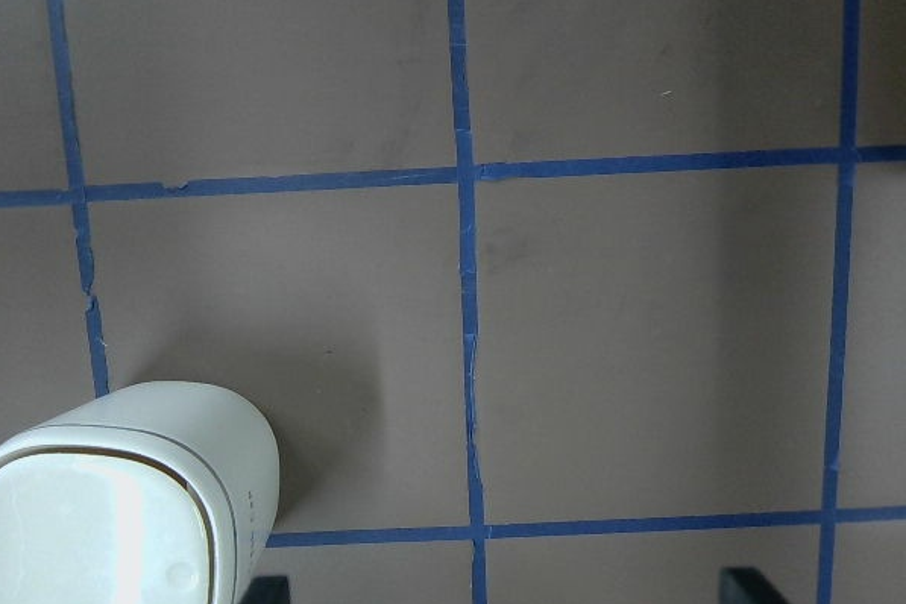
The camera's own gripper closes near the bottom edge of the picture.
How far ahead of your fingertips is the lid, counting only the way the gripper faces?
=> 169 millimetres
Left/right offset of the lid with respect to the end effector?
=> left: 182 millimetres
